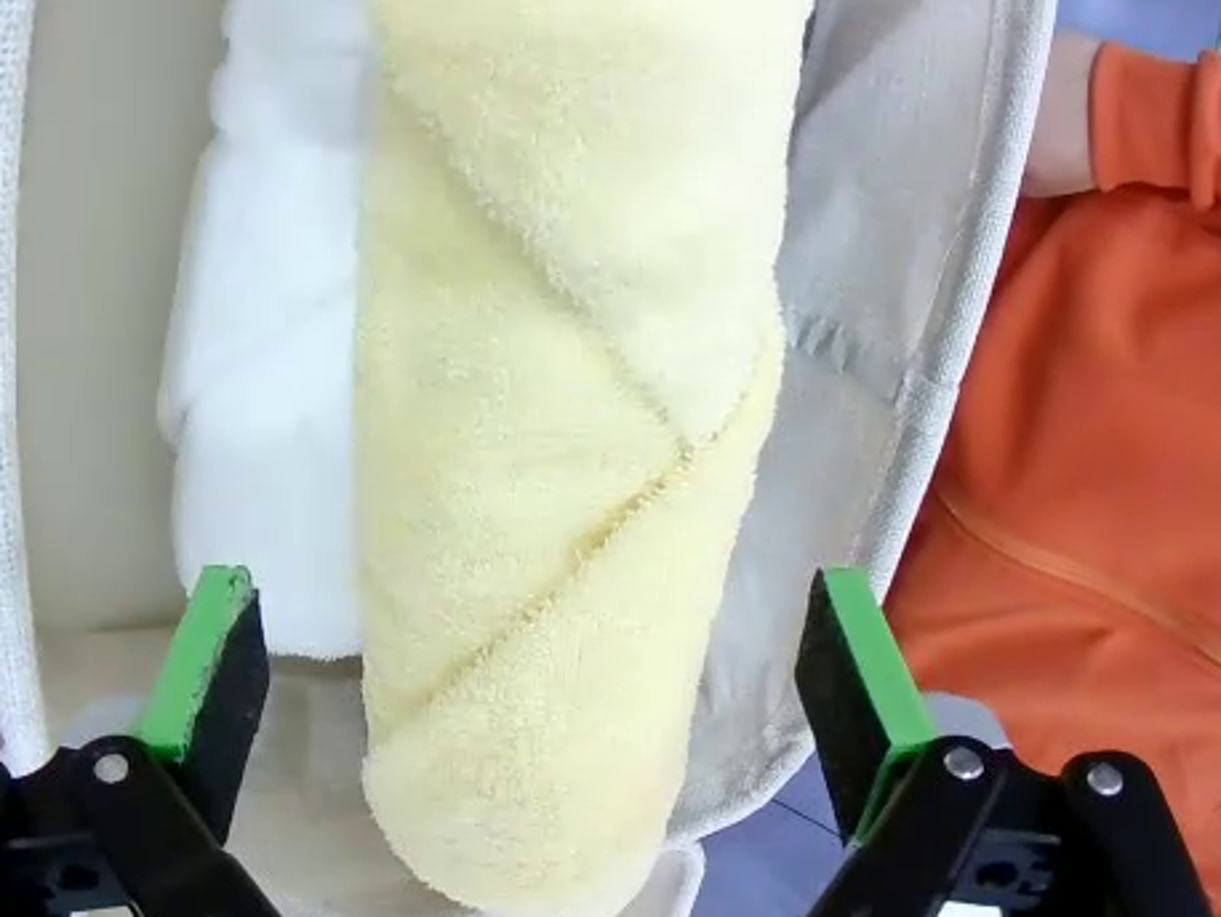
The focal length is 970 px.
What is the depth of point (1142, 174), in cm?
41.2
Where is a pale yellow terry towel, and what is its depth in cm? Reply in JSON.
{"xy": [587, 22], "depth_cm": 13.4}
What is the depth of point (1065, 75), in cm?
42.7
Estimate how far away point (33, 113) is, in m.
0.217
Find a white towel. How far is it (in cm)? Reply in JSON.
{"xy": [257, 401], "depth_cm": 21.4}
